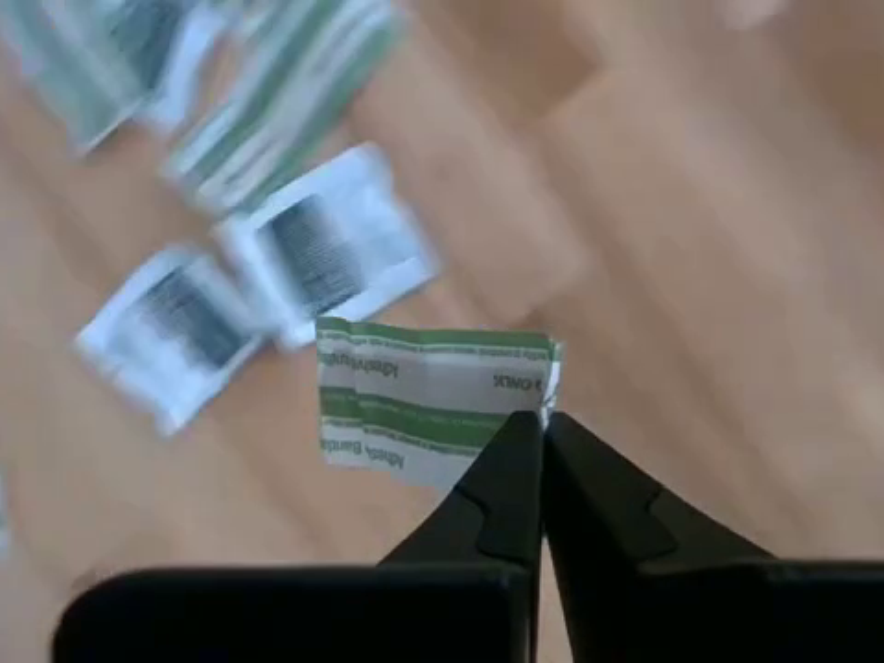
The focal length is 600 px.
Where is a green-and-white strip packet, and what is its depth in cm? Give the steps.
Pixel: (321, 43)
Edge pixels: (244, 68), (327, 128)
Span in the image = sqrt((327 - 244)**2 + (128 - 68)**2) = 102 px
Actual span ~ 3.4 cm
Depth = focal length * actual span / span in the image = 600 * 3.4 / 102 = 20.0 cm
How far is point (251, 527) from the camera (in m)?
0.209
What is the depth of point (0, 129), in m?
0.200
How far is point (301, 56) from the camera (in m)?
0.195
